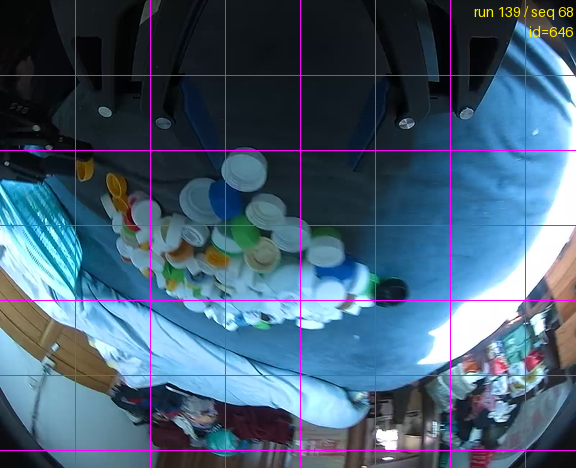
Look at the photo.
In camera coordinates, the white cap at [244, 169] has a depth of 5.7 inches.
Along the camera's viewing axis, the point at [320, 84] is 4.3 inches out.
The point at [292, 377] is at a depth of 25.2 inches.
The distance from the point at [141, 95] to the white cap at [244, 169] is 3.7 inches.
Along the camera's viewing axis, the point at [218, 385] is 32.9 inches out.
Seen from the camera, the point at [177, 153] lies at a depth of 6.0 inches.
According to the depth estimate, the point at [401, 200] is 6.1 inches from the camera.
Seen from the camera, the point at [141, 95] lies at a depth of 2.1 inches.
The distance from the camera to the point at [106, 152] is 6.4 inches.
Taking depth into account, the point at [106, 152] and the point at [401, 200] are 11.0 inches apart.
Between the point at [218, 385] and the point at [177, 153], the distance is 43.9 inches.
